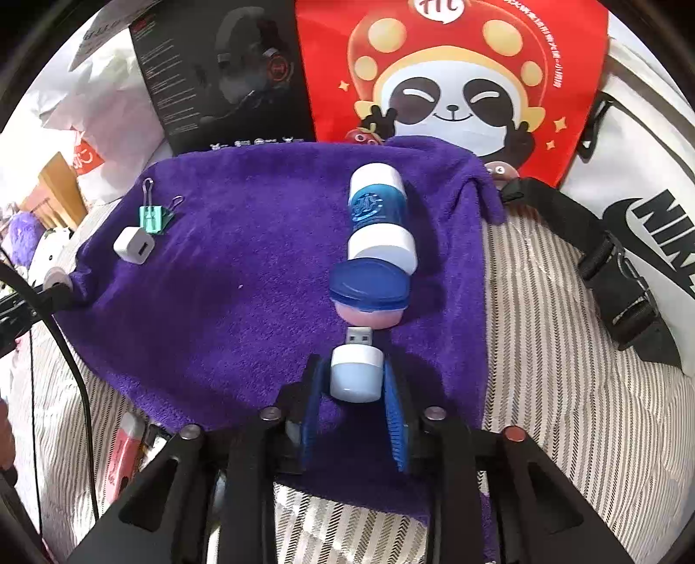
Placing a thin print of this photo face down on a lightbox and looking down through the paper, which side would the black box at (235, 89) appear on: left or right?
right
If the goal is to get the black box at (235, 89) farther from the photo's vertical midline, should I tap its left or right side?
right
